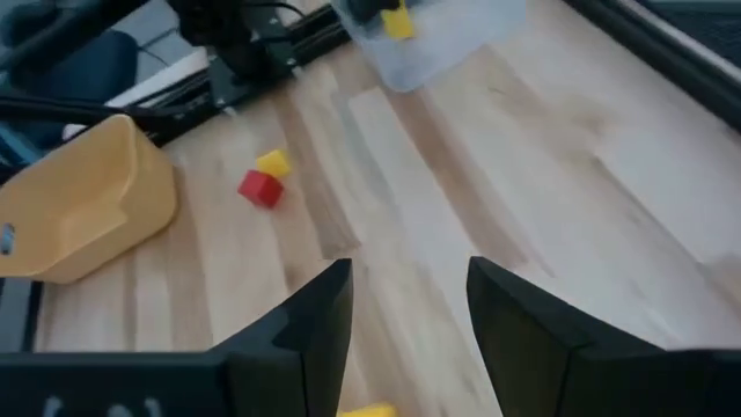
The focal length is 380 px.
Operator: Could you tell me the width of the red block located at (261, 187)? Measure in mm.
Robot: Roughly 42 mm.
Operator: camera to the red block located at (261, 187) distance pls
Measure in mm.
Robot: Estimated at 401 mm.
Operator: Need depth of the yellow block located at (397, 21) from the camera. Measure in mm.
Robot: Looks like 460 mm.
